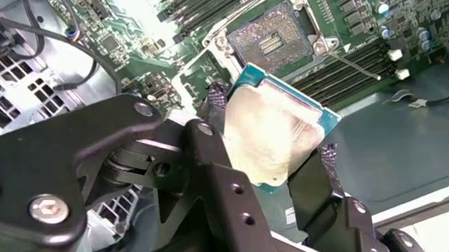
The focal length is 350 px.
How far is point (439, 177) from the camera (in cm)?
21.9
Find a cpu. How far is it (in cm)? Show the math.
Position in the image: (276, 127)
Edges: (225, 106), (307, 156)
Size in pixels = √((307 − 225)² + (156 − 106)²) = 96 px
True size ≈ 4.2 cm
Depth = focal length × true size ÷ size in pixels = 350 × 4.2 ÷ 96 = 15.3 cm
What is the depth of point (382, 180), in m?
0.24
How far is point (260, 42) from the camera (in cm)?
29.6
